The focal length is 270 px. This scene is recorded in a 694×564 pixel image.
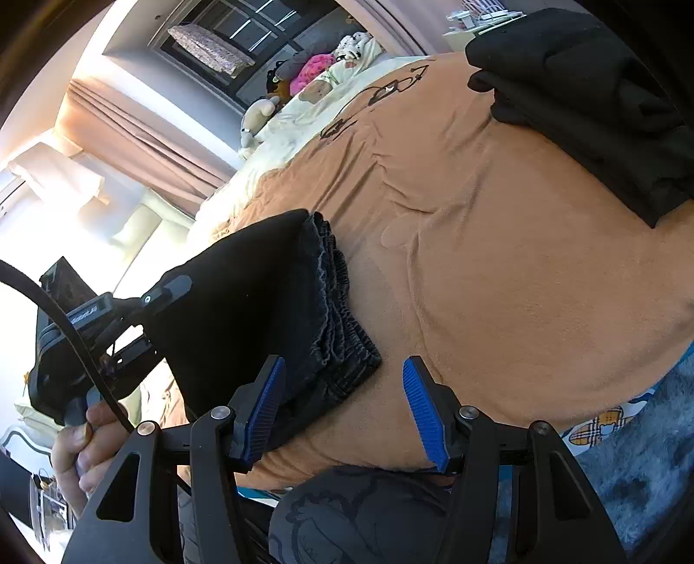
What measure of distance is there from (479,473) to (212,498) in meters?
0.063

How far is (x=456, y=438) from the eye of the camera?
67mm

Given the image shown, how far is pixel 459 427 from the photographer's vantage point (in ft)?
0.230

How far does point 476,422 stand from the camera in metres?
0.069

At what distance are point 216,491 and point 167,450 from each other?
28 millimetres

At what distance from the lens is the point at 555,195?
172 millimetres

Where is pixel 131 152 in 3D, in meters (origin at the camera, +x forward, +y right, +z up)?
(1.046, -1.184, 0.781)

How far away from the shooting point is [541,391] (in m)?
0.126

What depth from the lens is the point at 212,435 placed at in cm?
6.4

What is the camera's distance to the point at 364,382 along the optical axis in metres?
0.228

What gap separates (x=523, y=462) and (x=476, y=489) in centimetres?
2.7

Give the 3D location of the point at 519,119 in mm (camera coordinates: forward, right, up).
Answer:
(216, 203, 195)

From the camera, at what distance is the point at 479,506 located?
4.0 cm

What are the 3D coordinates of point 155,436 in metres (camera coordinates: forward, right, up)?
(0.060, -0.056, -0.044)

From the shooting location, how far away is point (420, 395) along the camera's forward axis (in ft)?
0.302
